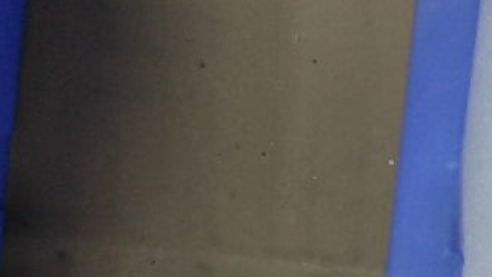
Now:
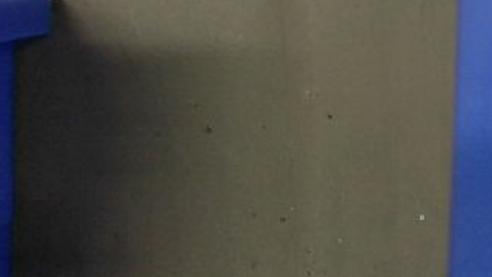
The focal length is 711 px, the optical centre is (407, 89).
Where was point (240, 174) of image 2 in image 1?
[228, 109]
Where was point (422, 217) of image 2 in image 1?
[391, 162]
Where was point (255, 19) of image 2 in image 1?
out of view
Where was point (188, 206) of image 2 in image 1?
[177, 135]
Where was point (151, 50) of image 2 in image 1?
out of view
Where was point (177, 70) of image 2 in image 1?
[178, 6]
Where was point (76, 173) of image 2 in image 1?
[75, 95]
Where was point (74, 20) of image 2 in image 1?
out of view
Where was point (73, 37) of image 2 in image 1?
out of view
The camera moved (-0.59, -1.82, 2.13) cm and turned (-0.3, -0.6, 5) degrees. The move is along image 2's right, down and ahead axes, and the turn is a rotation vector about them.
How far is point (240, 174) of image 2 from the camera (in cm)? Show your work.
Match in image 1: (228, 109)
Lens distortion: small
Corrected for the turn = (228, 109) rotated by (0.3, 0.6, -5) degrees = (238, 120)
Disparity in y = 120 − 174 = -54 px
Pixels from centre = 120 − 89 = 31 px
Depth = (focal length × move down − pixels from centre × move ahead) / disparity = (711 × (-1.82) − 31 × 2.13) / (-54) = (-1294.02 − 66.03) / (-54) = -1360.05 / (-54) = 25.2 cm
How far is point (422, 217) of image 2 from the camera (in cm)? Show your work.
Match in image 1: (391, 162)
Lens distortion: small
Corrected for the turn = (391, 162) rotated by (0.3, 0.6, -5) degrees = (405, 159)
Disparity in y = 159 − 217 = -58 px
Pixels from centre = 159 − 89 = 70 px
Depth = (focal length × move down − pixels from centre × move ahead) / disparity = (711 × (-1.82) − 70 × 2.13) / (-58) = (-1294.02 − 149.1) / (-58) = -1443.12 / (-58) = 24.9 cm
